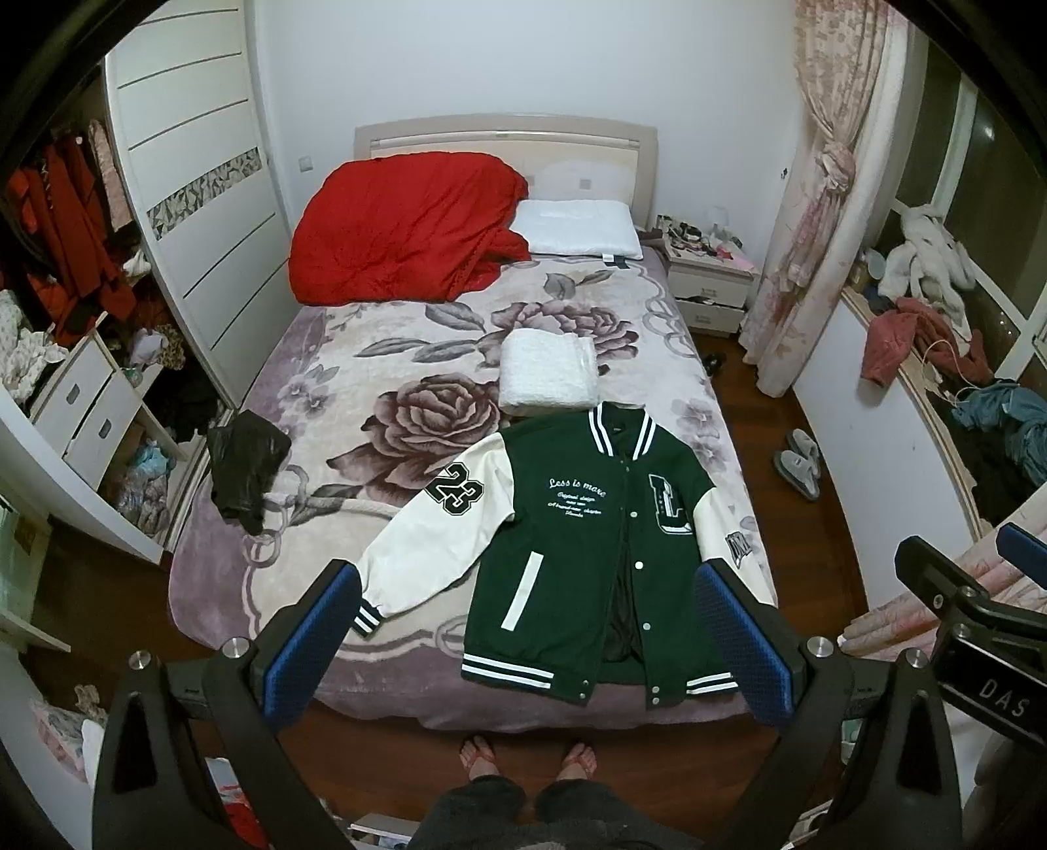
> Test: the folded white cloth width greater than 0.15m?
Yes.
> Say the depth of the green varsity jacket.
Approx. 0.770m.
> Compute the norm of the vector from the folded white cloth at [548, 380] to the white pillow at [576, 227].
Approx. 0.989m.
> what is distance of the white pillow to the camera
Approx. 1.535m.
> Which is nearest the camera out of the folded white cloth and the red duvet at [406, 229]?
The folded white cloth.
> In this picture, how far from the camera is the black bag?
Approx. 0.791m.
